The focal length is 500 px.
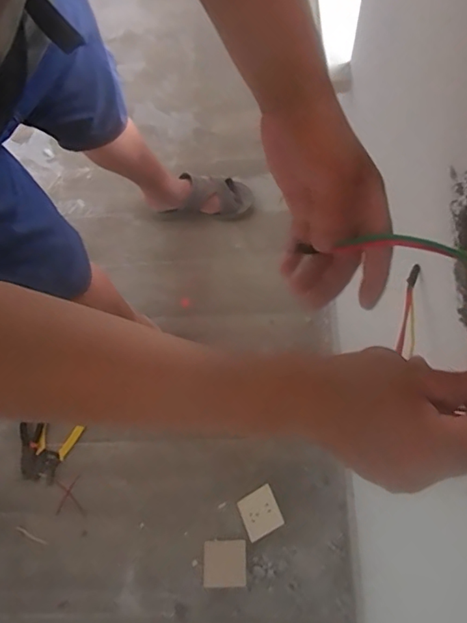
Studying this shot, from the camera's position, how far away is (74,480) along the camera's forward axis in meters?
1.089

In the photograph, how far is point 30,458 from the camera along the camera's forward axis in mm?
1101

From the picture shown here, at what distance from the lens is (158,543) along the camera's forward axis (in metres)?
1.043

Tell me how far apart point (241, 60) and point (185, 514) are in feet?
3.059

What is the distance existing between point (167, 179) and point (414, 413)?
0.982 meters

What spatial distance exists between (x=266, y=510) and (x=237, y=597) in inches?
7.19

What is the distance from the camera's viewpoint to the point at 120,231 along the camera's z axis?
1282 mm

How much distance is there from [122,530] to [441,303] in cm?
87.3

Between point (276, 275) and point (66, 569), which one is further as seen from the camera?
point (276, 275)

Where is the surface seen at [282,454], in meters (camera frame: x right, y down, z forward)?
(0.106, 0.311, 1.079)

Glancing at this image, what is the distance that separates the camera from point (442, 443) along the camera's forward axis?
0.261m

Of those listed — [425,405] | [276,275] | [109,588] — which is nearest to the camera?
[425,405]

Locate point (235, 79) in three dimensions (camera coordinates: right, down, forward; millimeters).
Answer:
(6, -649, 1393)

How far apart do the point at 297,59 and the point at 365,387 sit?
0.227 metres

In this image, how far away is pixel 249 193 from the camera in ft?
4.136

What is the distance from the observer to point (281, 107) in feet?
1.149

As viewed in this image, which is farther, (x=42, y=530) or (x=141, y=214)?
(x=141, y=214)

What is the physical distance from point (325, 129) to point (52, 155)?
1177mm

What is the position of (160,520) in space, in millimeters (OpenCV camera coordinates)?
(-156, 445, 1059)

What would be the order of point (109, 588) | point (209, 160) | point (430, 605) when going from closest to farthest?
point (430, 605) → point (109, 588) → point (209, 160)

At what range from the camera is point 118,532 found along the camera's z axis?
1057 millimetres

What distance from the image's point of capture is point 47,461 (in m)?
1.098
